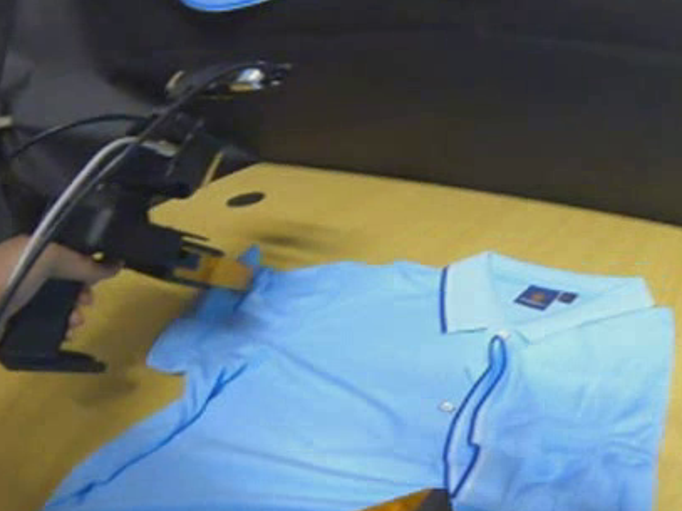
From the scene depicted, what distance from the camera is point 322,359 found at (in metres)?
0.377

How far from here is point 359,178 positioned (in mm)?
705

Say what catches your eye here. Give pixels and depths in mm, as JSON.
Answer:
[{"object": "sleeve", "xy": [203, 322], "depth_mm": 473}, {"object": "light blue polo shirt", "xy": [382, 428], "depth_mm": 303}]

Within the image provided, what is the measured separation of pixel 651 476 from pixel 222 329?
371 millimetres

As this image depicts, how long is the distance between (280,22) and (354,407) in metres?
0.552

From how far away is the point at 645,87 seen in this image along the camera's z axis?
1.197 ft

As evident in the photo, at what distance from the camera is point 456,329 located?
1.198 feet

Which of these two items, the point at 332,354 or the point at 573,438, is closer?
the point at 573,438

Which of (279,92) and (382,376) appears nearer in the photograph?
(382,376)

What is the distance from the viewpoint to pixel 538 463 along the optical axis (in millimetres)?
245

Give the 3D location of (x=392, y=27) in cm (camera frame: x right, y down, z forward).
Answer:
(2.4, -27.9, 49.9)

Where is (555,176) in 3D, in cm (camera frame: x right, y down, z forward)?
(22.6, -10.0, 50.9)

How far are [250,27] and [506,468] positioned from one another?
27.50 inches

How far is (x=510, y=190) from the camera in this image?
0.566 metres

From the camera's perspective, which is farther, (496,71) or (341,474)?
(496,71)

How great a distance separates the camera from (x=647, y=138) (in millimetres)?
399

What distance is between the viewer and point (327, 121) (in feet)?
2.242

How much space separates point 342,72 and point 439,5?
18.0cm
